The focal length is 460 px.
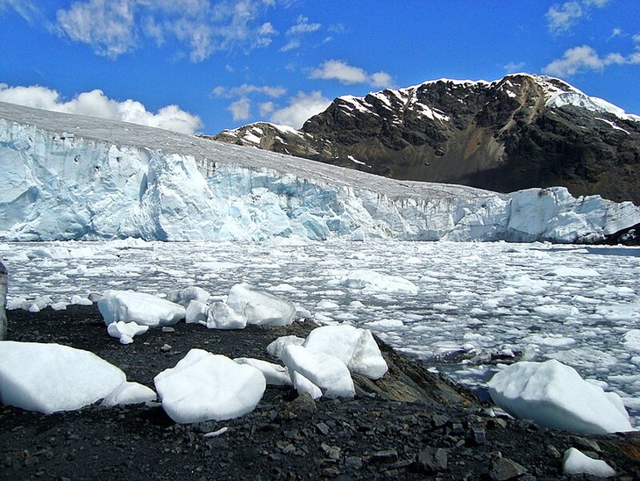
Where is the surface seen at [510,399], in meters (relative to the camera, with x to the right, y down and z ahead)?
(0.97, 0.81, 2.33)

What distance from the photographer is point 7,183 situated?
1838cm

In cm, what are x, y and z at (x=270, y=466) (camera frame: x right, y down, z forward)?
(-18, 83, 168)

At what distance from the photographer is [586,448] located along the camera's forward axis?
1.75 m

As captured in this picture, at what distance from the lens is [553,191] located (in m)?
27.5

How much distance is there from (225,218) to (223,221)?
0.27 m

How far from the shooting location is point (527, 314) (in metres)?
5.89

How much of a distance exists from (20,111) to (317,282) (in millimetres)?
24871

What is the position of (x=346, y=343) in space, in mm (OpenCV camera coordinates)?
(177, 684, 3035)

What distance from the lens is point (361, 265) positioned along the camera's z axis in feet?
40.9

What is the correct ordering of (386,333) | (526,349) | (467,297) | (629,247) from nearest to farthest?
1. (526,349)
2. (386,333)
3. (467,297)
4. (629,247)

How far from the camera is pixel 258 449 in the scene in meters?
1.79

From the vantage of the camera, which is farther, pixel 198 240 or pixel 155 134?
pixel 155 134

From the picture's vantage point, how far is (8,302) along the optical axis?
16.6ft

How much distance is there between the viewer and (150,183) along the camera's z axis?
838 inches

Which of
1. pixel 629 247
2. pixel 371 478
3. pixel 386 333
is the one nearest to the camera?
pixel 371 478

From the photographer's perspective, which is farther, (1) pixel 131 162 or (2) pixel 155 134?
(2) pixel 155 134

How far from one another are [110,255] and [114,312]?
1065cm

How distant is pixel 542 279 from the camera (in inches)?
380

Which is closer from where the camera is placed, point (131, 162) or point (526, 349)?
point (526, 349)

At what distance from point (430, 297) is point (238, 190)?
18.5 metres

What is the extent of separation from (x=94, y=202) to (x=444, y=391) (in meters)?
20.1

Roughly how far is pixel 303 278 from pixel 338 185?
1871 cm
